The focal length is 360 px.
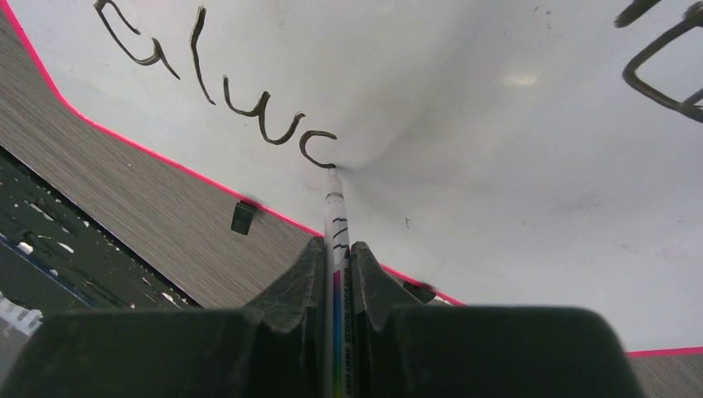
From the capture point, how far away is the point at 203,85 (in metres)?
0.172

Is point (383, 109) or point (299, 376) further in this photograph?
point (383, 109)

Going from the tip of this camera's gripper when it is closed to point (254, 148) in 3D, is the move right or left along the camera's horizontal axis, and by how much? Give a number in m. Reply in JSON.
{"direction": "left", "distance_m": 0.049}

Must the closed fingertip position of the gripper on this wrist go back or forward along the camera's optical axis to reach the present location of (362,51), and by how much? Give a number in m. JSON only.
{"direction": "back", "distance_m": 0.021}

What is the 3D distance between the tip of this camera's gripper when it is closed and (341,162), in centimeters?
5.2

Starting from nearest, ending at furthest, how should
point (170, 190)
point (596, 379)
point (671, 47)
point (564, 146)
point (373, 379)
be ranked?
point (596, 379)
point (373, 379)
point (671, 47)
point (564, 146)
point (170, 190)

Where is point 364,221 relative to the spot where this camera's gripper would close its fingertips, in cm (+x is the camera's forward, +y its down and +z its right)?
(7.2, -0.7, 1.3)

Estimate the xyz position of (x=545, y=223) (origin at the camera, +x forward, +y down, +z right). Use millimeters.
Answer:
(167, 9, 93)

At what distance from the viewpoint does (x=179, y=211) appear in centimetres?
28.7

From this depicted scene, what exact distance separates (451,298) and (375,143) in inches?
6.17

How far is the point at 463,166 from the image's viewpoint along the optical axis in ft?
0.511

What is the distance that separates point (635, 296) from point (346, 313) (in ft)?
0.573

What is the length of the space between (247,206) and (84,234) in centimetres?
15.5

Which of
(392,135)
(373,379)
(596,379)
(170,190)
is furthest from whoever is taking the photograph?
(170,190)

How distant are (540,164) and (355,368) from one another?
0.348 ft

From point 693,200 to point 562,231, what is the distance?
0.155 ft

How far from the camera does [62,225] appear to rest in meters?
0.291

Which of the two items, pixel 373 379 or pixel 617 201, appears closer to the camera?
pixel 373 379

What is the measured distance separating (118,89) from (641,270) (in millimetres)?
286

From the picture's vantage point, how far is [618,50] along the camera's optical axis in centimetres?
9.9

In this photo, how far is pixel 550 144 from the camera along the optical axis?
0.132m

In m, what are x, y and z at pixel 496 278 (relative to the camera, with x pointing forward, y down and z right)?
(0.222, 0.046, 0.093)

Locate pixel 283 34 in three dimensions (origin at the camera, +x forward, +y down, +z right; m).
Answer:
(0.134, -0.063, -0.024)

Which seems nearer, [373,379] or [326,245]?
[373,379]

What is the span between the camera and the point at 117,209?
0.943 feet

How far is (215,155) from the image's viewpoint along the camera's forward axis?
0.220m

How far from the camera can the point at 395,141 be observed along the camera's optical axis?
158 mm
